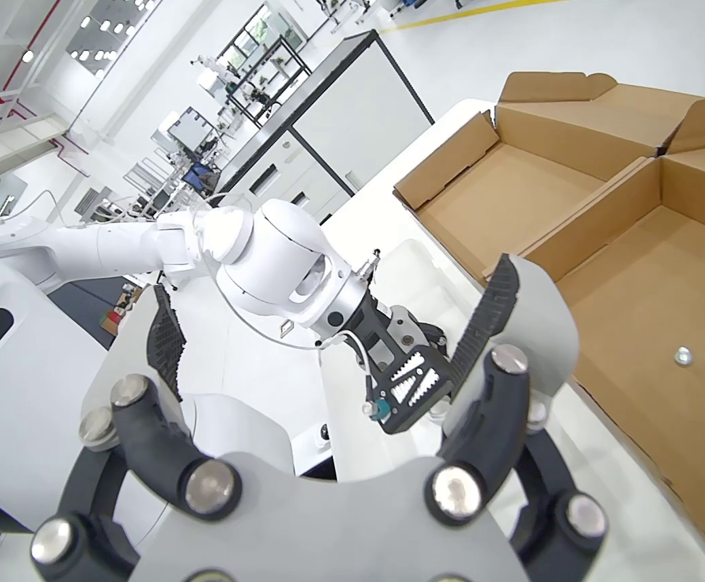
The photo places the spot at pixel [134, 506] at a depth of 15.0 inches.
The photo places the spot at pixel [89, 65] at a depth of 176.8 inches.
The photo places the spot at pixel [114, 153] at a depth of 202.0 inches.
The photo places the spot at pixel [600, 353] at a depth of 12.7 inches.
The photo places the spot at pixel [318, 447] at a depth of 35.4 inches.
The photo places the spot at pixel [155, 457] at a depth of 2.5 inches.
